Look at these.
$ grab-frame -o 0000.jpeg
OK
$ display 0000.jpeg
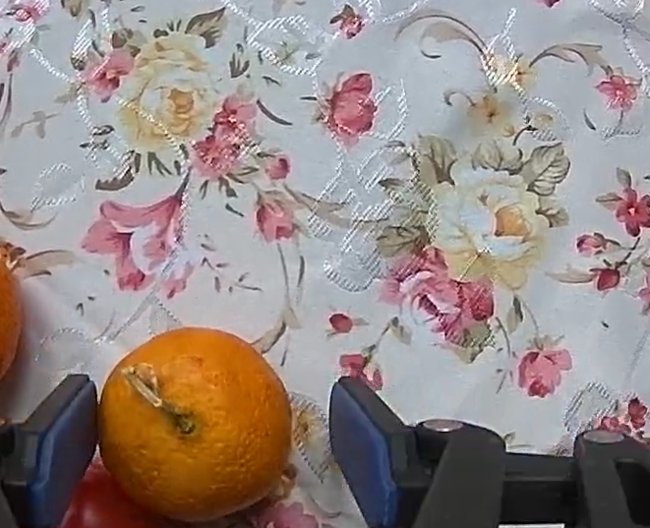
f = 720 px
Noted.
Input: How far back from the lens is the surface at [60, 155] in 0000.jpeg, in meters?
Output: 0.174 metres
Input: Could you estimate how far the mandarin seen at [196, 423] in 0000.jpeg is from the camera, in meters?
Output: 0.122 metres
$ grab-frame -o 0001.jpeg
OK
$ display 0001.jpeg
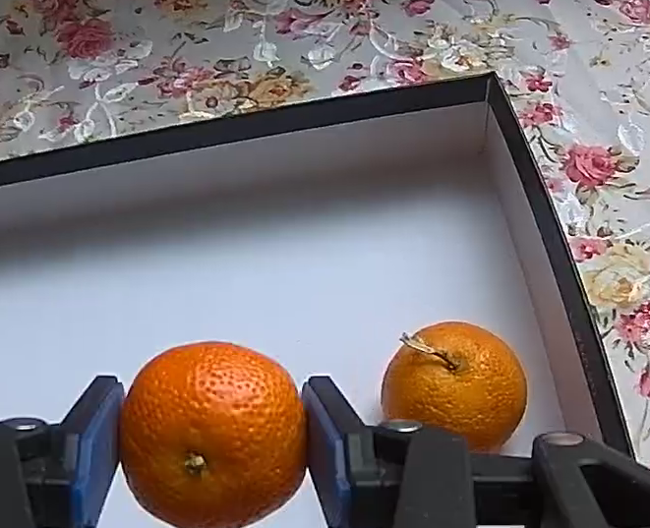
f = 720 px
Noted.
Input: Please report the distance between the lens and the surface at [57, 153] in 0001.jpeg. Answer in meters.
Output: 0.246 metres
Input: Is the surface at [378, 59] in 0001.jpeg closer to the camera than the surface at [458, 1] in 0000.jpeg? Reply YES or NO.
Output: NO
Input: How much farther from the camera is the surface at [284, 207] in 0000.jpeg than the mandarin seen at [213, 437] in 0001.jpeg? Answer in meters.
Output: 0.061 metres
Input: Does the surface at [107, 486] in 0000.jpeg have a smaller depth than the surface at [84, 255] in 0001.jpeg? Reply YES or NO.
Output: YES
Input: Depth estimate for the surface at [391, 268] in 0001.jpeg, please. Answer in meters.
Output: 0.254 metres
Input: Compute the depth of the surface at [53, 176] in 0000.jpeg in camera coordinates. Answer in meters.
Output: 0.173 metres
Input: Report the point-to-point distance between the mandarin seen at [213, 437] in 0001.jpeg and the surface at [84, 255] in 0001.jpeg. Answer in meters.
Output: 0.176 metres
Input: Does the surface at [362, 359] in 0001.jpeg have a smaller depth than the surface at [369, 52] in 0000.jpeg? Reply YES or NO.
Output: NO
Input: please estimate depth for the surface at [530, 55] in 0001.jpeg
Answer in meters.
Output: 0.314 metres
